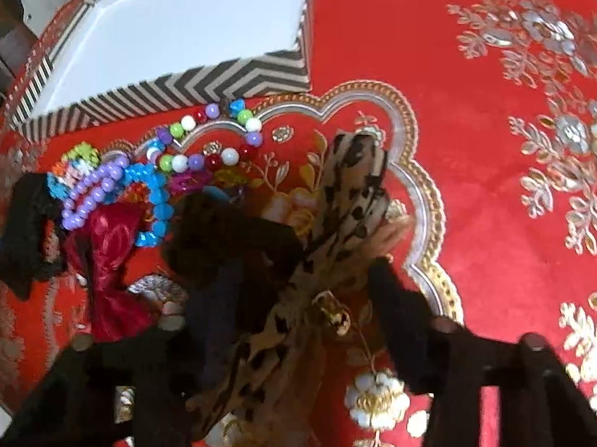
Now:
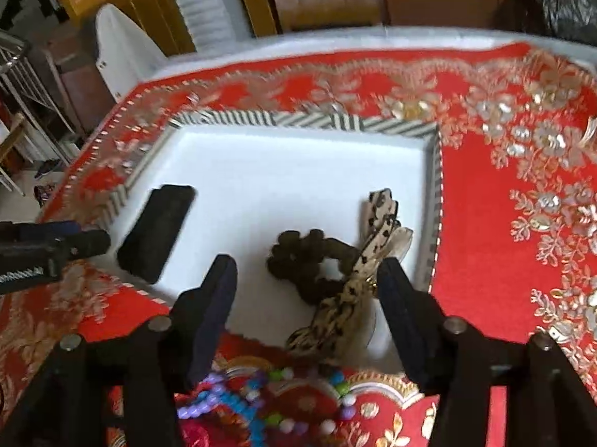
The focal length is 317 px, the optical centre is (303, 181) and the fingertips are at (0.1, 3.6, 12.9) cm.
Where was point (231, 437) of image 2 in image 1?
[134, 213]
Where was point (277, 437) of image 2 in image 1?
[172, 183]
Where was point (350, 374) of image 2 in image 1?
[254, 103]
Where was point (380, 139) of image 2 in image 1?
out of view
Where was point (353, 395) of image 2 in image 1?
[261, 121]
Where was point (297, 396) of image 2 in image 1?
[201, 143]
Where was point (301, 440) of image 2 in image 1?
[200, 181]
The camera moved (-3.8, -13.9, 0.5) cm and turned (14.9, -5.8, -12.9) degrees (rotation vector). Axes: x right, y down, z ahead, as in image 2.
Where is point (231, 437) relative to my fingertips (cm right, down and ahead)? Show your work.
Same point in image 1: (134, 213)
Lens distortion: too large to triangulate
Depth ≈ 16.2 cm
Right of the camera ≈ -5.0 cm
Down from the camera ≈ 17.8 cm
Offset = (right, down, depth) − fingertips = (-5.0, 17.8, 16.2) − (0.1, 3.6, 12.9) = (-5.1, 14.2, 3.3) cm
Between the fingers? no
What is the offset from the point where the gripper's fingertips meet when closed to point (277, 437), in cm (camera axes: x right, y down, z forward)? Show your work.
Same point in image 1: (172, 183)
Lens distortion: too large to triangulate
Depth ≈ 15.9 cm
Right of the camera ≈ -1.8 cm
Down from the camera ≈ 17.0 cm
Offset = (right, down, depth) − fingertips = (-1.8, 17.0, 15.9) − (0.1, 3.6, 12.9) = (-1.9, 13.4, 3.0) cm
Between the fingers? no
